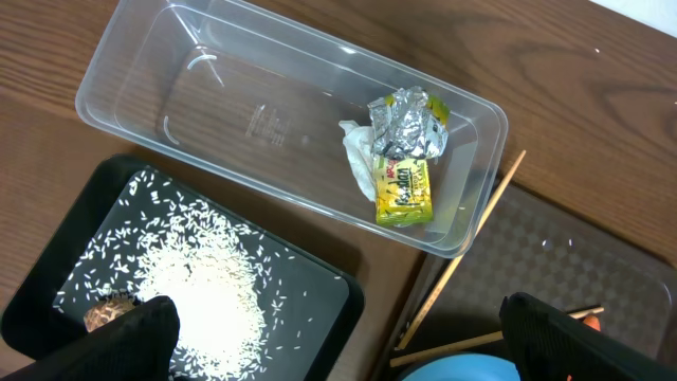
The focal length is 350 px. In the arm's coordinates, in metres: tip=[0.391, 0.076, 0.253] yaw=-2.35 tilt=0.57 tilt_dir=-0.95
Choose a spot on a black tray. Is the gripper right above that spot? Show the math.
Black tray: at (38, 328)
Spot straight below the gripper: (311, 251)
Offset right in the image ~ -0.249 m
Offset up in the image ~ -0.071 m
Image right, in the arm's axes = (cos(yaw), sin(yaw)) = (cos(-2.35), sin(-2.35)) = (-0.703, -0.711)
Image up, in the arm's axes = (-sin(yaw), cos(yaw)) = (0.711, -0.703)
Move = offset right * image right + offset up * image up = -0.249 * (-0.703, -0.711) + (-0.071) * (0.711, -0.703) = (0.125, 0.227) m
Target = tip + move = (0.391, 0.076) + (0.125, 0.227) = (0.516, 0.303) m
Distance to move = sqrt(0.125**2 + 0.227**2) = 0.259 m
Lined up (within 0.02 m)? 0.259 >= 0.02, so no
